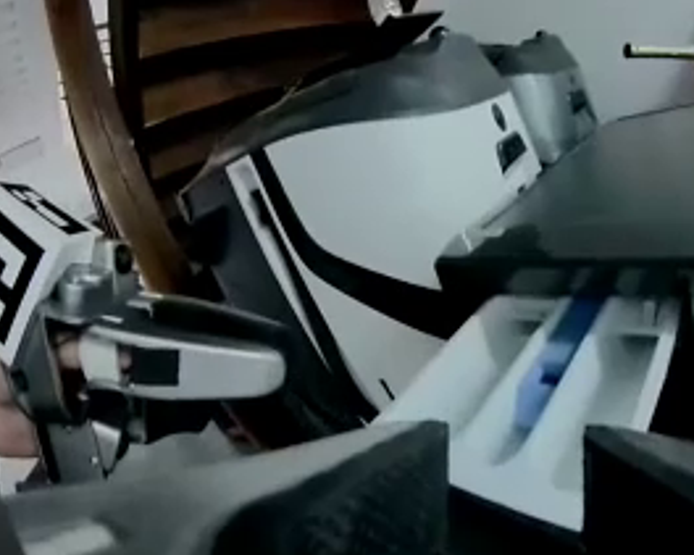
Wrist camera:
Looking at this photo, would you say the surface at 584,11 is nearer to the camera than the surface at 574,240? No
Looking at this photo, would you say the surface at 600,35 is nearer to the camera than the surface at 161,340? No
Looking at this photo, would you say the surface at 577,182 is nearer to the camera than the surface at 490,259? No
